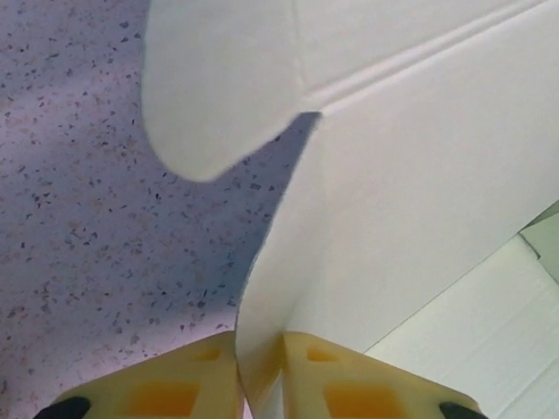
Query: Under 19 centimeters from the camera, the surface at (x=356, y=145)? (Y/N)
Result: Y
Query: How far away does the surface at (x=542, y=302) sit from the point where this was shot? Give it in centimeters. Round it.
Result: I'd say 22 centimeters.
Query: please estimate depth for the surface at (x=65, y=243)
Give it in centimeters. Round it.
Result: I'd estimate 18 centimeters.
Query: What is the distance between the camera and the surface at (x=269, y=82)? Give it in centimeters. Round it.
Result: Looks like 7 centimeters.
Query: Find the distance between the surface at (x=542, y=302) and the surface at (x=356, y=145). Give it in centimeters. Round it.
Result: Around 19 centimeters, point to point.
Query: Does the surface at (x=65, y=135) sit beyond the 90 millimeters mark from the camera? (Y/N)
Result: Y
